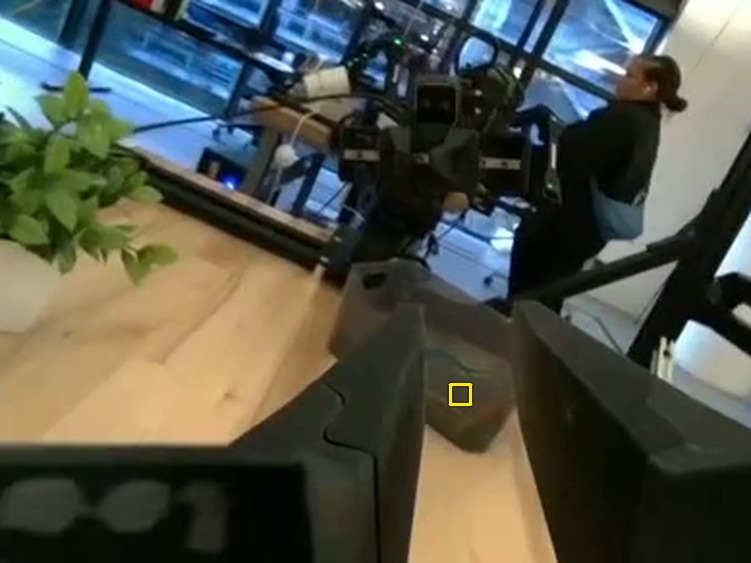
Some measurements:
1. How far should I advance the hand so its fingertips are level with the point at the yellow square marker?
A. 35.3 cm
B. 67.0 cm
A
